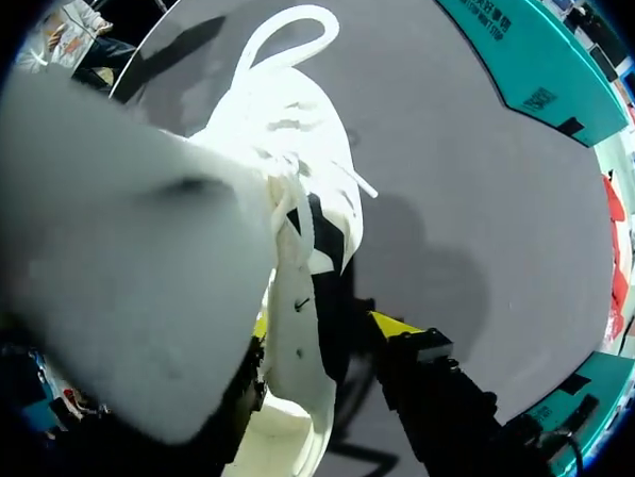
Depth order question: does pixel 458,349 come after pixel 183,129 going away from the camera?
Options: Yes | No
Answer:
No
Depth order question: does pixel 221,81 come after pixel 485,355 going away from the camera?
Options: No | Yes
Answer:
Yes
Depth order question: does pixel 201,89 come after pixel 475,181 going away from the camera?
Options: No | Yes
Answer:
Yes
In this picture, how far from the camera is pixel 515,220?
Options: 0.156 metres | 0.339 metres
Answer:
0.156 metres
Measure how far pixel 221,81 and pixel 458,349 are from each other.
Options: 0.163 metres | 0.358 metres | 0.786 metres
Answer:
0.358 metres
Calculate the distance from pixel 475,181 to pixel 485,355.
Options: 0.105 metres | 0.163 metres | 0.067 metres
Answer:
0.163 metres
